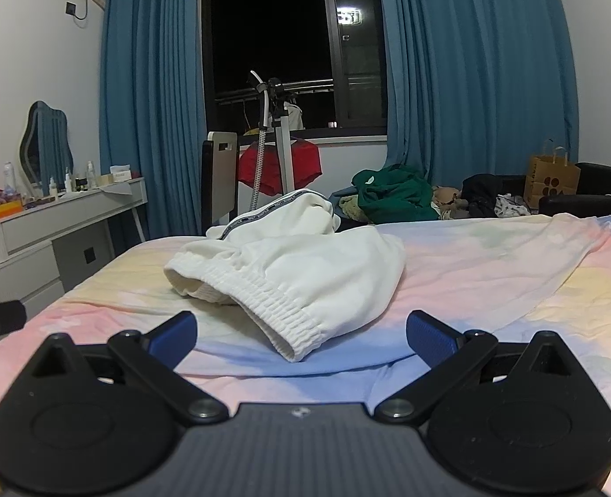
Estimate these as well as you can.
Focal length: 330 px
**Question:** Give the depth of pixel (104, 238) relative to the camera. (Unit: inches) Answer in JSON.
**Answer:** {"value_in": 75.3}

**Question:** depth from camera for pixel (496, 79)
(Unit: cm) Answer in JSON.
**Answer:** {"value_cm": 146.1}

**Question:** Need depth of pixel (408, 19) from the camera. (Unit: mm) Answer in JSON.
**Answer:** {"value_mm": 1424}

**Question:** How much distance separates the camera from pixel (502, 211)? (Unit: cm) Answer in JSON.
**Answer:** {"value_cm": 123.2}

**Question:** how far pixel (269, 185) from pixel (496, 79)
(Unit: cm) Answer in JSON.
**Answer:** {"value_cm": 143.8}

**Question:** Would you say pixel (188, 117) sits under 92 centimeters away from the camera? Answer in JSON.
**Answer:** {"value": false}

